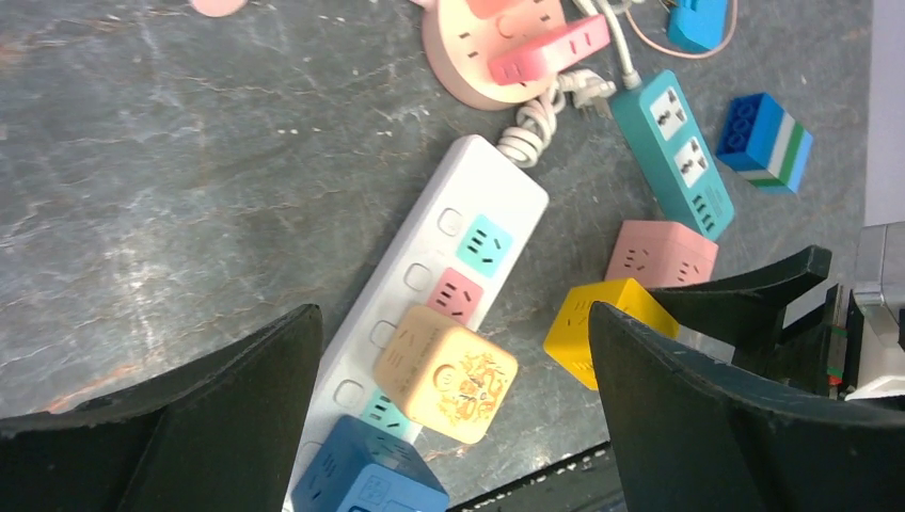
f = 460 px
**A mislabeled point sits on the white power strip near (479, 208) although it was supposed to mark the pink adapter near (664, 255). Is the mistake an offset to the right or left? Return JSON.**
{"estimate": "left"}

**Would it be wrong to deny that the white power strip near (479, 208) is to the right of the pink adapter, from the camera's perspective? Return JSON.**
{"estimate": "no"}

